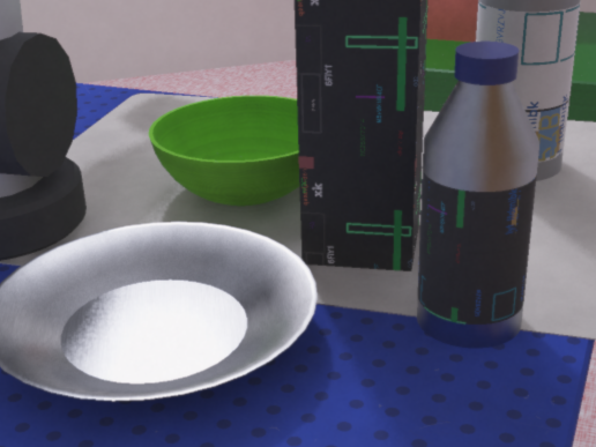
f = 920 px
**Is the plate at column 148, row 311 more remote from the camera than the bowl at column 231, row 140? Write 1 for yes and 0 for no.**
0

**Is the spot at column 131, row 283 more remote from the camera than the bottle at column 477, row 203? Write 1 for yes and 0 for no.**
1

**Is the spot at column 21, row 76 more remote from the camera than the spot at column 486, row 180? Write 1 for yes and 0 for no.**
1

**What's the range from the camera to the box at column 360, row 76?**
Around 521 mm

**depth from camera for the spot at column 84, row 382**
Around 462 mm

**Tell me the distance from the camera to the spot at column 401, row 126.**
Around 530 mm

